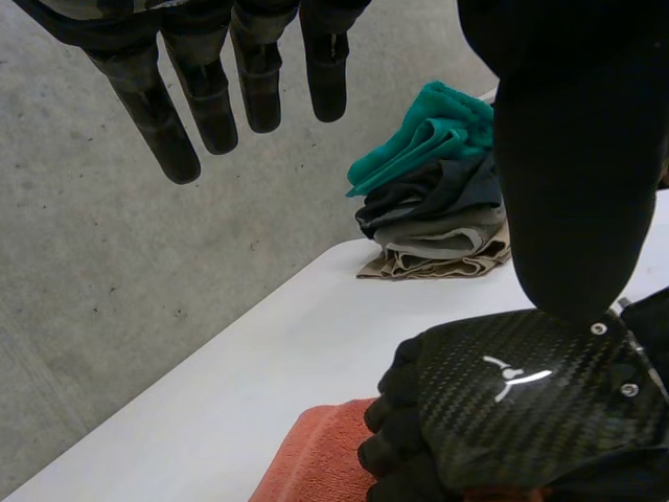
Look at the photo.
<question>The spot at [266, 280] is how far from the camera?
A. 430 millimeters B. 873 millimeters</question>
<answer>B. 873 millimeters</answer>
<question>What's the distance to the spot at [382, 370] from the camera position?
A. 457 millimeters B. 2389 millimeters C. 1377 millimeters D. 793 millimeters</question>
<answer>A. 457 millimeters</answer>
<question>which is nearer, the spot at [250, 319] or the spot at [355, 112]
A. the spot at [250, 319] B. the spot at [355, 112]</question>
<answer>A. the spot at [250, 319]</answer>
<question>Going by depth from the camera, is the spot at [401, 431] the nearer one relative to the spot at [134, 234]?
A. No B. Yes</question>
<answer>B. Yes</answer>
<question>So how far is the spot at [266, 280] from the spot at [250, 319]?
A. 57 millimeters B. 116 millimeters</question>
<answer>B. 116 millimeters</answer>
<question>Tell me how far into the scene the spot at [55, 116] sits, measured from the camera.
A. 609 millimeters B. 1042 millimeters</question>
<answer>A. 609 millimeters</answer>
